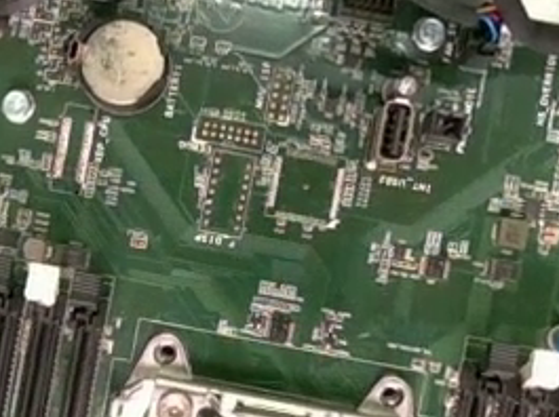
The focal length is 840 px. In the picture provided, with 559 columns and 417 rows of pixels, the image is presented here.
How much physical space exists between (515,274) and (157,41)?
103 mm

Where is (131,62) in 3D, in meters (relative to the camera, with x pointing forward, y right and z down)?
(0.198, -0.035, -0.034)

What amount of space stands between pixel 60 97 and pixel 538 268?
0.406ft

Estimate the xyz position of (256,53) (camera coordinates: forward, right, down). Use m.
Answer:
(0.206, -0.006, -0.037)

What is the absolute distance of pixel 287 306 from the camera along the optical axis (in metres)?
0.20

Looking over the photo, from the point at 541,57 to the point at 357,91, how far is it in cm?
4.5

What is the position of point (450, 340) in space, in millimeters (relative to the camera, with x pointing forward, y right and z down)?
(204, 41, 32)

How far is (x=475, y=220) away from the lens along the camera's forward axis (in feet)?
0.68

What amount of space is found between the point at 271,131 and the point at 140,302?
0.05 m

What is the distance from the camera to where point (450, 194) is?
0.678ft

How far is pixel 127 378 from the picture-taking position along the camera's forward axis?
199 mm

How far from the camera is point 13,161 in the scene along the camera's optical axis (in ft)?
0.66

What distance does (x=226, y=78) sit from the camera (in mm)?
205

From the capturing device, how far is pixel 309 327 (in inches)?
7.98

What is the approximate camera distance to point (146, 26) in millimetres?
199

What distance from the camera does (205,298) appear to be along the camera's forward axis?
0.662 ft

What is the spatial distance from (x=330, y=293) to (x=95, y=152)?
6.6 centimetres

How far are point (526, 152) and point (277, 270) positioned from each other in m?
0.07
